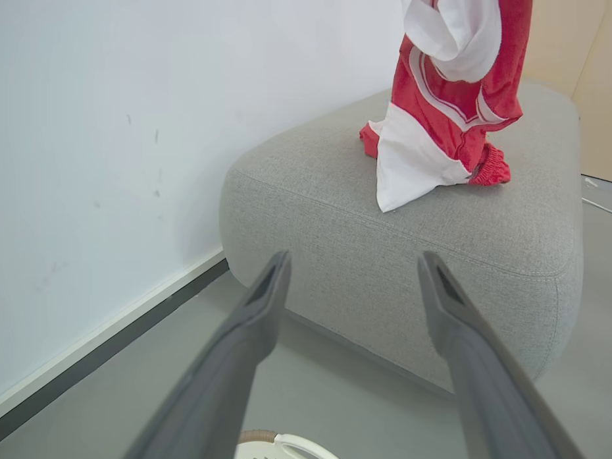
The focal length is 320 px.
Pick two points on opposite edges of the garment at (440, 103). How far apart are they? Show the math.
Real size: about 15.0 cm
Edges: (391, 99), (521, 112)
Size in the image = sqrt((521 - 391)^2 + (112 - 99)^2) = 131 px
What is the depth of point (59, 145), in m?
0.40
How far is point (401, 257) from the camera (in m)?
0.39
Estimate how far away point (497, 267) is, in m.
0.36
